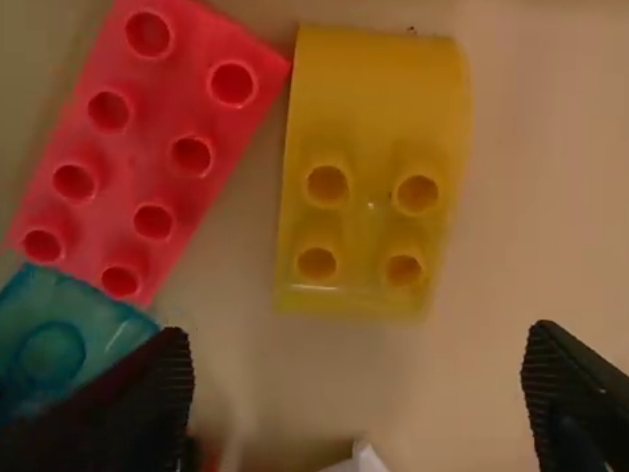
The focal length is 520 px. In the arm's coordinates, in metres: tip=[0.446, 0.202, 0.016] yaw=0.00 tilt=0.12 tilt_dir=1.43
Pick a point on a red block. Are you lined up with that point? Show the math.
Red block: at (148, 139)
Going straight down, the gripper lands at: (358, 307)
Error right in the image ≈ -0.039 m
Error up in the image ≈ 0.036 m
Image right, in the arm's axes = (cos(yaw), sin(yaw)) = (cos(0.00), sin(0.00)) = (1.000, 0.000)
Image up, in the arm's axes = (-sin(yaw), cos(yaw)) = (0.000, 1.000)
Move = error right × image right + error up × image up = -0.039 × (1.000, 0.000) + 0.036 × (0.000, 1.000) = (-0.039, 0.036) m
New position = tip + move = (0.446, 0.202) + (-0.039, 0.036) = (0.407, 0.238) m
Length of the move = √((-0.039)² + 0.036²) = 0.053 m
Lined up (within 0.02 m)? 0.053 ≥ 0.02, so no
